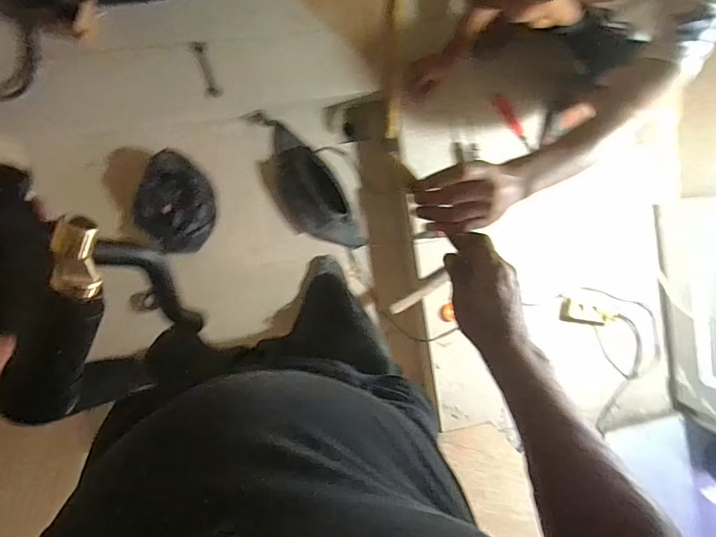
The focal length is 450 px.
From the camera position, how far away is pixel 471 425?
1.292 meters

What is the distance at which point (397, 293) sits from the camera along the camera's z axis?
137.4cm

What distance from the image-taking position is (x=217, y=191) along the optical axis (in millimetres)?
1269

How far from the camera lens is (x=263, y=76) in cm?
119.6

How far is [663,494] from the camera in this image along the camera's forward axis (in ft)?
4.717

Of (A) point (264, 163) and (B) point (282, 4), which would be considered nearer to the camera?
(B) point (282, 4)

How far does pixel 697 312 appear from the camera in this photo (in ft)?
4.197

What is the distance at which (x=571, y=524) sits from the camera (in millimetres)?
379

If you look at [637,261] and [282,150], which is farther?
[637,261]

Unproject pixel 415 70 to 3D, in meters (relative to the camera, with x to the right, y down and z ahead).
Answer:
(0.158, -0.545, 1.234)

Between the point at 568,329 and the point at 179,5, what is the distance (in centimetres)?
137.1

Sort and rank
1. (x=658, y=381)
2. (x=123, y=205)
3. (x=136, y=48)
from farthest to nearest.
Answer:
(x=658, y=381) → (x=123, y=205) → (x=136, y=48)

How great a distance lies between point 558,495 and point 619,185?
1358 millimetres

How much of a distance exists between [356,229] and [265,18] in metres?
0.597

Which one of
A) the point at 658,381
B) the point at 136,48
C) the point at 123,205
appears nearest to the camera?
the point at 136,48

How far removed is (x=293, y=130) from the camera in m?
1.273

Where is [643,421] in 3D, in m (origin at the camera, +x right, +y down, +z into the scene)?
(0.894, 0.479, 1.402)

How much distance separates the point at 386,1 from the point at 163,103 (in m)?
0.643

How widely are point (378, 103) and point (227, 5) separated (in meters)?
0.457

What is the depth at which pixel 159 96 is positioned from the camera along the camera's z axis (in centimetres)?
116.4

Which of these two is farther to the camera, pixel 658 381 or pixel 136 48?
pixel 658 381

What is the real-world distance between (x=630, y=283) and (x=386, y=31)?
1.100 m

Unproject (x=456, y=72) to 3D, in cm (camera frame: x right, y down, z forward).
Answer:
(26.7, -53.0, 121.4)
